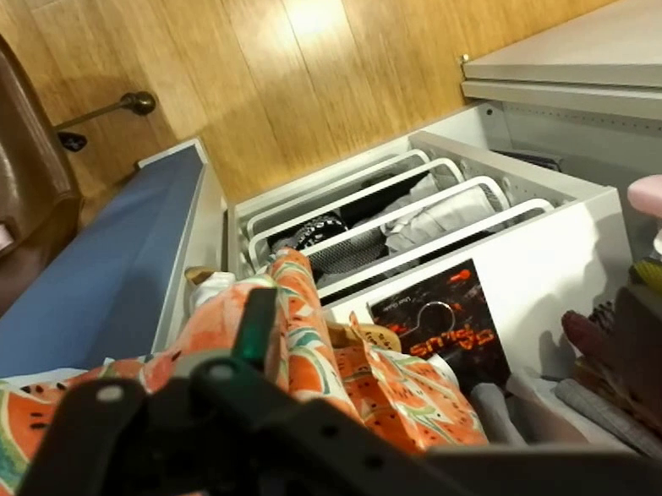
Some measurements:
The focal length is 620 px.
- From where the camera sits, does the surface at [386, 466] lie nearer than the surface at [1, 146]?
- Yes
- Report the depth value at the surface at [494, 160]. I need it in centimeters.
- 110.4 cm
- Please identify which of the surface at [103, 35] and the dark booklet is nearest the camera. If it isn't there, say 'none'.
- The dark booklet
